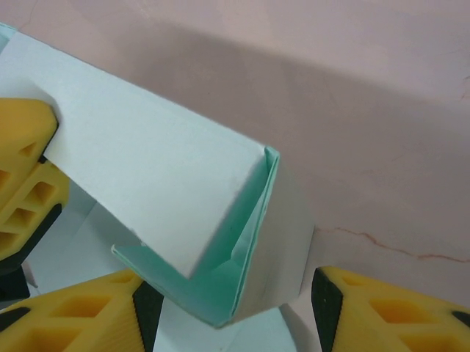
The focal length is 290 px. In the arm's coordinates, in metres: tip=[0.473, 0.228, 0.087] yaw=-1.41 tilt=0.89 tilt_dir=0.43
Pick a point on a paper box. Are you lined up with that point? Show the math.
Paper box: pixel (209, 198)
Where the gripper would land, going straight down: (237, 279)
Offset right in the image: about 0.002 m
Offset up in the image: about 0.019 m
Image right, in the arm's axes = (cos(yaw), sin(yaw)) = (cos(-1.41), sin(-1.41)) = (0.160, -0.987)
Image up, in the arm's axes = (-sin(yaw), cos(yaw)) = (0.987, 0.160)
Move = offset right * image right + offset up * image up = 0.002 * (0.160, -0.987) + 0.019 * (0.987, 0.160) = (0.019, 0.001) m
Target = tip + move = (0.473, 0.228) + (0.019, 0.001) = (0.492, 0.229) m
Distance to move = sqrt(0.019^2 + 0.001^2) = 0.019 m
Lined up (within 0.02 m)? 0.019 < 0.02, so yes
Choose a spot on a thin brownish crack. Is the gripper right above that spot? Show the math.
Thin brownish crack: pixel (431, 256)
Where the gripper would land, going straight down: (237, 279)
Offset right in the image: about 0.075 m
Offset up in the image: about 0.012 m
Image right, in the arm's axes = (cos(yaw), sin(yaw)) = (cos(-1.41), sin(-1.41)) = (0.160, -0.987)
Image up, in the arm's axes = (-sin(yaw), cos(yaw)) = (0.987, 0.160)
Move = offset right * image right + offset up * image up = 0.075 * (0.160, -0.987) + 0.012 * (0.987, 0.160) = (0.024, -0.072) m
Target = tip + move = (0.473, 0.228) + (0.024, -0.072) = (0.497, 0.156) m
Distance to move = sqrt(0.024^2 + (-0.072)^2) = 0.076 m
Lined up (within 0.02 m)? 0.076 >= 0.02, so no
